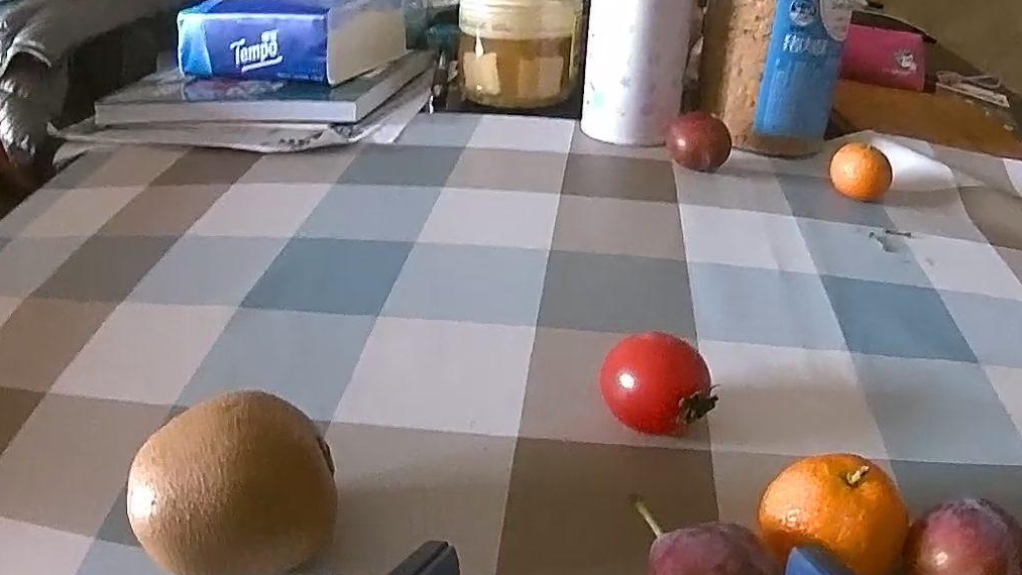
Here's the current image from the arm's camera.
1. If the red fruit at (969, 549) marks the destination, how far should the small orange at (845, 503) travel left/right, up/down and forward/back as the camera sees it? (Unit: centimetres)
right by 3.3, down by 1.2, back by 0.9
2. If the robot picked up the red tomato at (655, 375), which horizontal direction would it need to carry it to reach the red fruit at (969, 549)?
right
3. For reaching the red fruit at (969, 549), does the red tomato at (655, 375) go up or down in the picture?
down
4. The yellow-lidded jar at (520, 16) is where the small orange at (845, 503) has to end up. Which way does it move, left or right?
left
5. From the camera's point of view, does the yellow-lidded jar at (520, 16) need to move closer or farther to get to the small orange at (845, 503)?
closer
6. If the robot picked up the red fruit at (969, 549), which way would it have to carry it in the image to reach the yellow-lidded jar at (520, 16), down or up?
up
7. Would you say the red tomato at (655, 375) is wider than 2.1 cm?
yep
